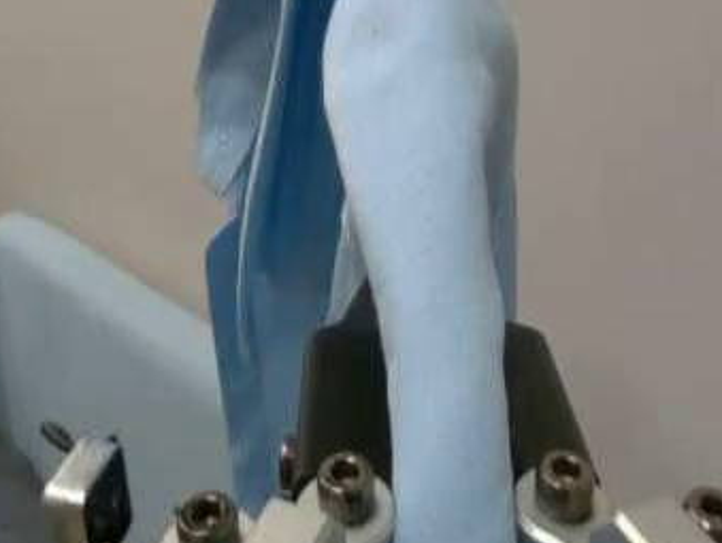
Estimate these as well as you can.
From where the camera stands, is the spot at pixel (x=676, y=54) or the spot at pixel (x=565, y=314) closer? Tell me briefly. The spot at pixel (x=676, y=54) is nearer.
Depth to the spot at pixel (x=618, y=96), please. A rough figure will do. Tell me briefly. The camera is 0.68 meters from the spot at pixel (x=618, y=96).
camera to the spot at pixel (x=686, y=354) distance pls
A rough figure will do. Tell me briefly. The spot at pixel (x=686, y=354) sits about 0.66 meters away.
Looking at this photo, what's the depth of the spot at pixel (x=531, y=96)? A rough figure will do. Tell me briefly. Looks like 0.73 meters.
